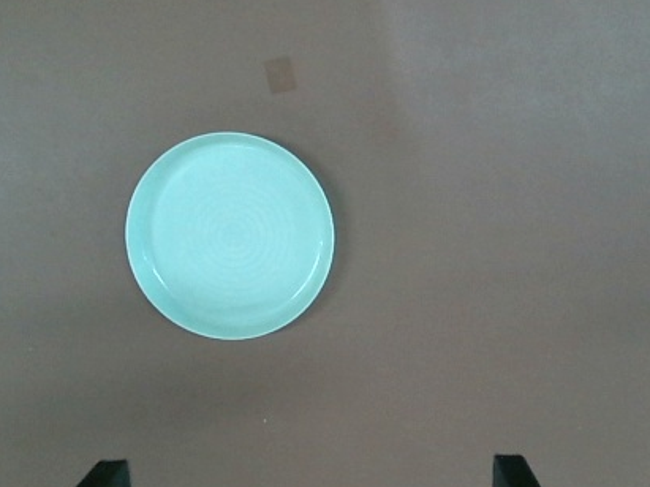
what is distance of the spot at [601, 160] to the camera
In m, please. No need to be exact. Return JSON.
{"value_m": 0.53}
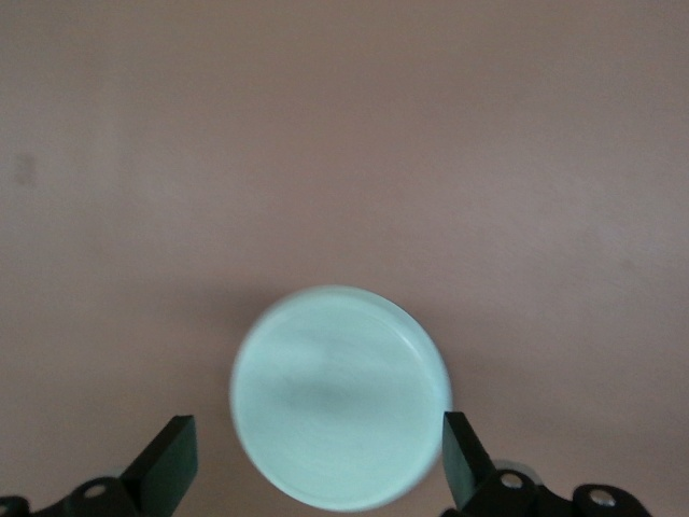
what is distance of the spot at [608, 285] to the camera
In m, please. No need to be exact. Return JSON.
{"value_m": 0.30}
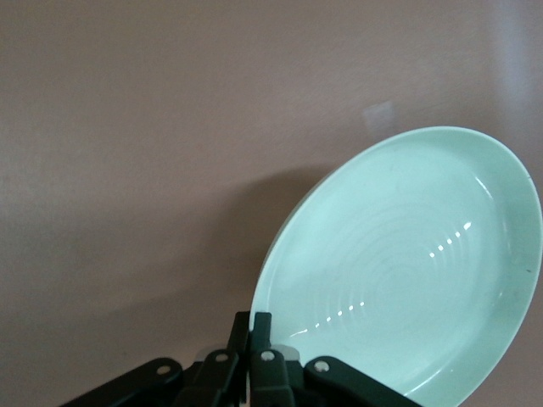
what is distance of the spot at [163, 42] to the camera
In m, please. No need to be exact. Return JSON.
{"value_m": 0.21}
